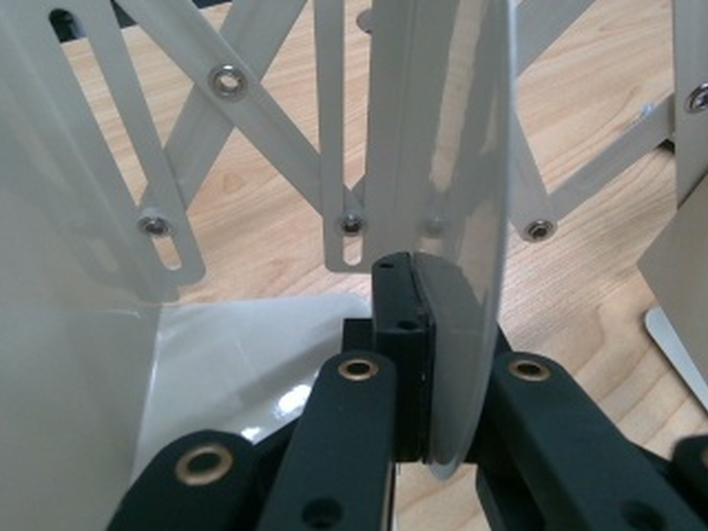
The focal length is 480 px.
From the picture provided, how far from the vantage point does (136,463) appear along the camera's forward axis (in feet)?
0.533

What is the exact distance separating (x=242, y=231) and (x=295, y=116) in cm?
8.9

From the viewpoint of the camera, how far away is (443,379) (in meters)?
0.080

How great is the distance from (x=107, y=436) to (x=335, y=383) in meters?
0.107

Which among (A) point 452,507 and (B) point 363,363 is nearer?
(B) point 363,363

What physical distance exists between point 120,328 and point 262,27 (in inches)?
4.61

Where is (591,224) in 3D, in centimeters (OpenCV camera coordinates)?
(11.6, -2.0, 23.1)

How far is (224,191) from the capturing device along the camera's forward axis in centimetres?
23.9

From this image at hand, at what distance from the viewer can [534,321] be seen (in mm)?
197

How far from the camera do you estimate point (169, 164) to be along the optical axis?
0.111 m

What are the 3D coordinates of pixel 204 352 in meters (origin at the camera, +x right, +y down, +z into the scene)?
(-0.057, 0.034, 0.187)

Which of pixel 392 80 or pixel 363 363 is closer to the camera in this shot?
pixel 363 363

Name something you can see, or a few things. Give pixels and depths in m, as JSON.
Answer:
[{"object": "thin upright divider plate", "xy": [452, 167], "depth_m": 0.071}]

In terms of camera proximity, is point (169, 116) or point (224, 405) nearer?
point (224, 405)

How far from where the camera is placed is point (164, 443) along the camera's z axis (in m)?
0.166

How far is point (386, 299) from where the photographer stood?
90 millimetres

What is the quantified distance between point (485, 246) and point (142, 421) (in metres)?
0.154

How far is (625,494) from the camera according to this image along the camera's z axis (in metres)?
0.048
